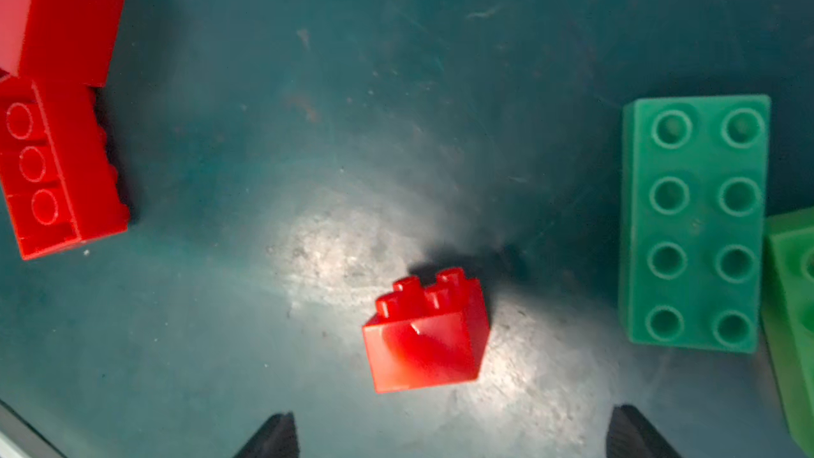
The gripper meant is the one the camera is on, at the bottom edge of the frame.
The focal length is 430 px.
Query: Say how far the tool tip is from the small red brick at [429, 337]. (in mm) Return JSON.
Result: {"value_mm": 31}
